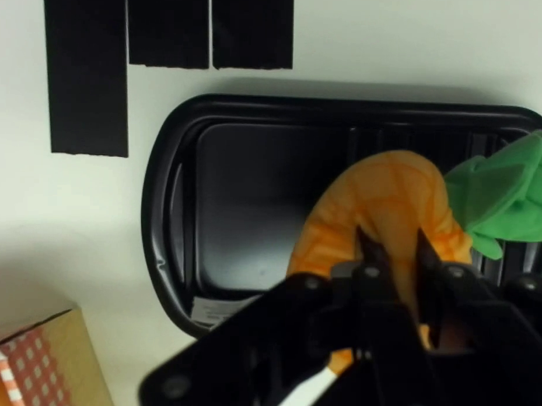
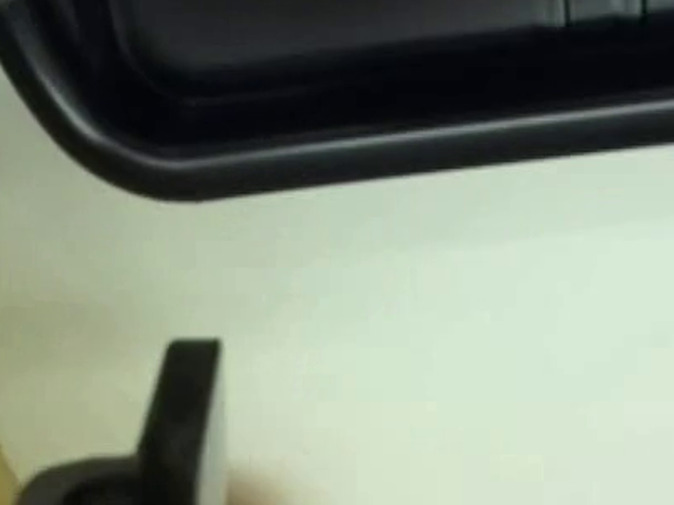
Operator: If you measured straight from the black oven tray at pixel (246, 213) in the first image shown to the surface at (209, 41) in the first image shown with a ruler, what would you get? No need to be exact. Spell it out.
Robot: Four inches
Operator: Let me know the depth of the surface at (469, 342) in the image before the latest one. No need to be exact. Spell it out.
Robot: Four inches
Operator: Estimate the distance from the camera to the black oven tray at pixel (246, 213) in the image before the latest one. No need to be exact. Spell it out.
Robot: Eleven inches
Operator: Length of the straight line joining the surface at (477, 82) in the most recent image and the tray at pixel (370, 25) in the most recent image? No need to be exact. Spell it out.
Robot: One inch
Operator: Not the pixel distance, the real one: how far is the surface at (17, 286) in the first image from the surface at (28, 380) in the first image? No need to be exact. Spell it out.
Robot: Four inches
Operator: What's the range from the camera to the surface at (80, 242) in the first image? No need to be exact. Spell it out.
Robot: Twelve inches
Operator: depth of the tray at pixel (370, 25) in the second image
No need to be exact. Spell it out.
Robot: Eleven inches
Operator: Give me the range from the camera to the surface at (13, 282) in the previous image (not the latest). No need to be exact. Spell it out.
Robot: Twelve inches
